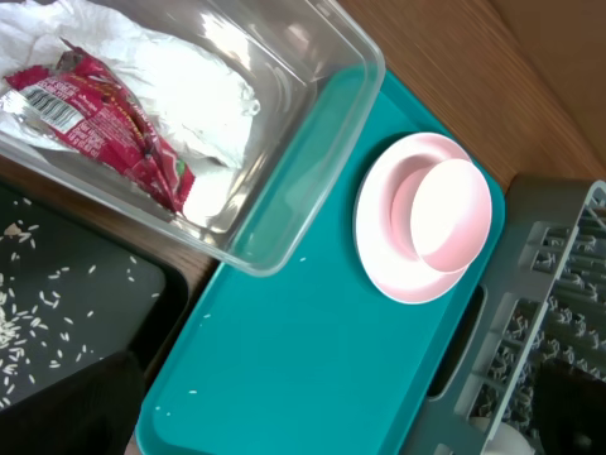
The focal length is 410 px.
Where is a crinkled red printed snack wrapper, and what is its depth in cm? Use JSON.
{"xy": [73, 96], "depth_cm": 24.1}
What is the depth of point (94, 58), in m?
0.248
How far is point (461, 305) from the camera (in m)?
0.510
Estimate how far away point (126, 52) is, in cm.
26.7
